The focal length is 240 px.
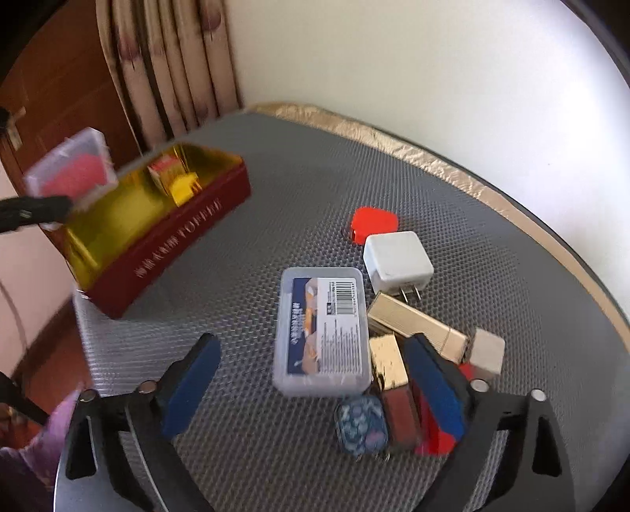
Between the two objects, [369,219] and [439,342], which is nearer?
[439,342]

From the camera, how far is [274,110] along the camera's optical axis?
48.7cm

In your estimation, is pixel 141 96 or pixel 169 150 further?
pixel 141 96

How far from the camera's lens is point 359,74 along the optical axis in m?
0.364

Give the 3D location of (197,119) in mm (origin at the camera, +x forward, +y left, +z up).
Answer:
(654, 401, 504)

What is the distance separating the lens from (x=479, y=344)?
0.126 meters

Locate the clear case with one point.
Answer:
(73, 169)

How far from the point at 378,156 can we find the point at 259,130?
25.4cm

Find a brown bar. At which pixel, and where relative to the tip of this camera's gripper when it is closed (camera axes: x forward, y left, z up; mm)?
(399, 418), offset (-20, -46, -48)

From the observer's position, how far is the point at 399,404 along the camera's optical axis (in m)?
0.113

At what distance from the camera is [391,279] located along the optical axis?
6.50 inches

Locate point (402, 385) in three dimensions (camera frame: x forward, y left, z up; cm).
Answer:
(11.9, -5.0, -6.8)

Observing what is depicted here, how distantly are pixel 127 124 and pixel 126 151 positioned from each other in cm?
10.6

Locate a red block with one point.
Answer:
(435,429)

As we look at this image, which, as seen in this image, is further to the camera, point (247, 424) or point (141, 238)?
point (141, 238)

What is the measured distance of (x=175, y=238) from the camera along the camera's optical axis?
21.3 cm

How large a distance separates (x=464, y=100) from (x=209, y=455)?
20.82 inches

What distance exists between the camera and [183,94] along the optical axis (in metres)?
0.556

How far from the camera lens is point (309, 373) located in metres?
0.121

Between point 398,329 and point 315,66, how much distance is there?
556mm
